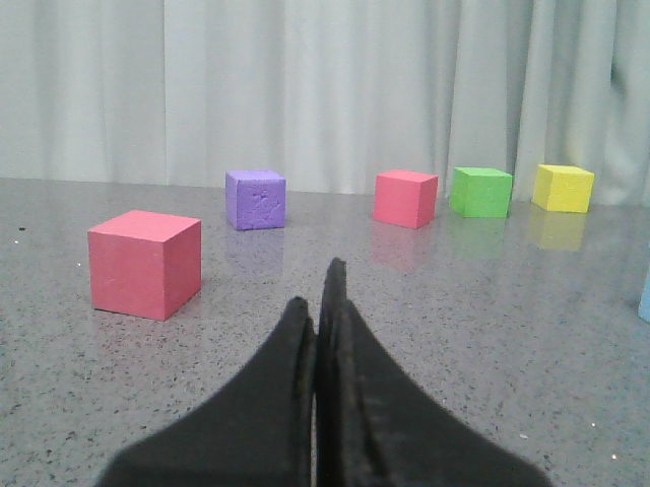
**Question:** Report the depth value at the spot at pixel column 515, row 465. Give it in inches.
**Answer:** 2.3 in

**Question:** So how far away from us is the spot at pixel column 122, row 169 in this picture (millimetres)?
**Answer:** 770 mm

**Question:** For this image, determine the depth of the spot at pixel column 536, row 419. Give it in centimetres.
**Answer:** 27.8 cm

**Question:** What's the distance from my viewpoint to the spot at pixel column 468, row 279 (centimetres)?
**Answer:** 47.0 cm

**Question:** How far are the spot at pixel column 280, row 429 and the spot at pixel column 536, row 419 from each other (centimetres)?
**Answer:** 26.0 cm

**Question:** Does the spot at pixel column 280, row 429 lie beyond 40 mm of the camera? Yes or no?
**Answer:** yes

